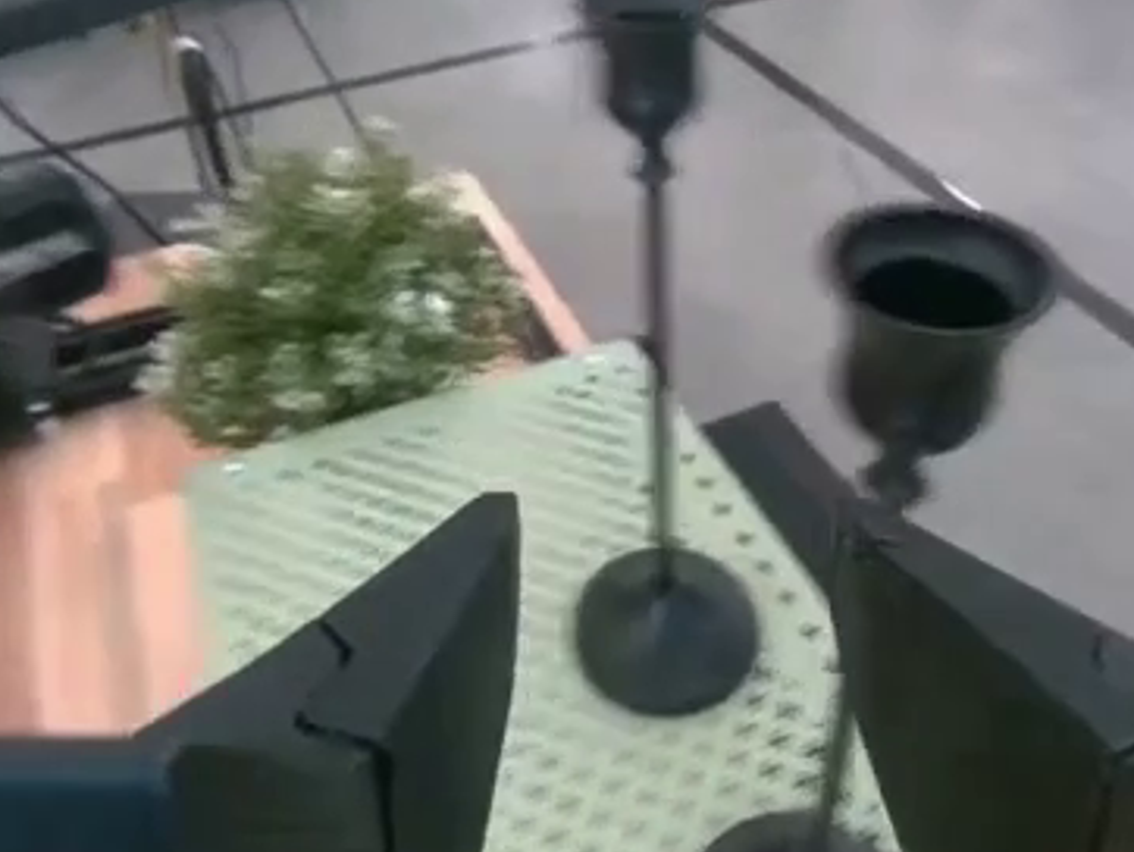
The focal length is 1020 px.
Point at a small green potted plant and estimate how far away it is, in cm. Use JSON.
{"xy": [346, 302], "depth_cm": 46.8}
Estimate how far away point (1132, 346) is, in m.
1.941
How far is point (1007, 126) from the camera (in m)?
2.593
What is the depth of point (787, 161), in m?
2.531
